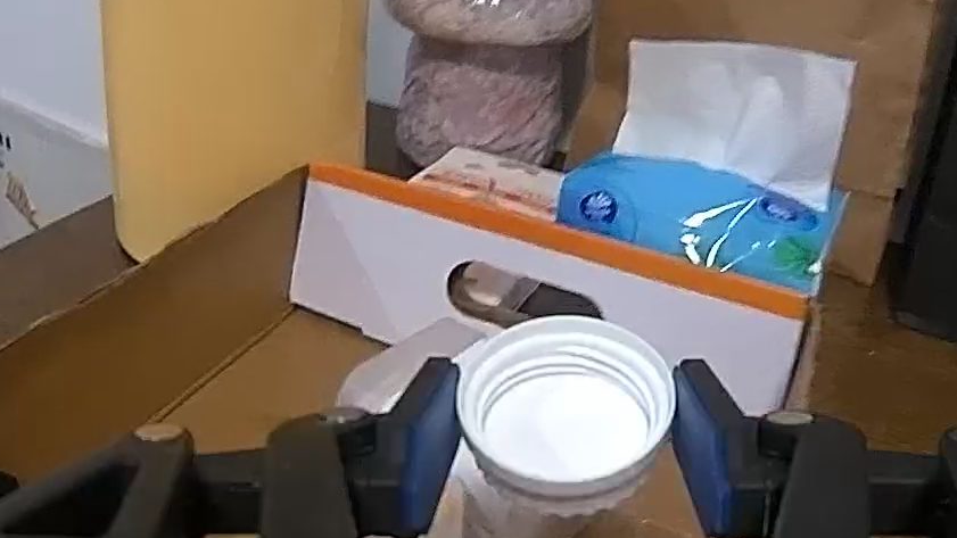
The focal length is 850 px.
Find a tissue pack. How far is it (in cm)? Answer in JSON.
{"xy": [712, 218], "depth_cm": 39.5}
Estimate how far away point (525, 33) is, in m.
0.49
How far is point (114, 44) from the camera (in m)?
0.36
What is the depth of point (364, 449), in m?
0.10
